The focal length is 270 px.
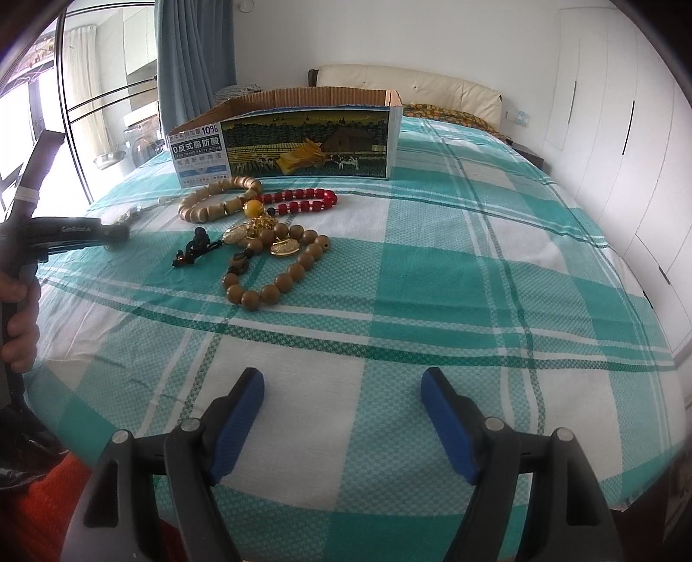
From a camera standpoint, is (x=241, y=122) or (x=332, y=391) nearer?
(x=332, y=391)

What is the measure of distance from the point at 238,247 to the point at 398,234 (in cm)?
12.4

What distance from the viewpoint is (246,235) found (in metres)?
0.185

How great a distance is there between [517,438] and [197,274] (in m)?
0.202

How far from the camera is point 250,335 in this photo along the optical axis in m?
0.137

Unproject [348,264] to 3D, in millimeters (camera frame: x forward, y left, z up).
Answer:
(174, -5, 23)

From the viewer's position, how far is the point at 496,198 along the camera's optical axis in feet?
0.849

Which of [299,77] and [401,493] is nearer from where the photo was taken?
[401,493]

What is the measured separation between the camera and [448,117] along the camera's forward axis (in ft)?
5.445

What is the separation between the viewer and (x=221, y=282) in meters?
0.166

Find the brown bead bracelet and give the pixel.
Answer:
(277,268)

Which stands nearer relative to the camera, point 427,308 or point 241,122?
point 427,308

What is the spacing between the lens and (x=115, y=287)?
0.165 m

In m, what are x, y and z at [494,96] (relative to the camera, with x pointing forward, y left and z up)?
(1.530, -1.364, 1.798)

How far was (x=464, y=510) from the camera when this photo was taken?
0.247 feet

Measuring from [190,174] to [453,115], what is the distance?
2.236 m

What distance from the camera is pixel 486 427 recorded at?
66mm

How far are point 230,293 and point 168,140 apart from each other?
0.263 metres
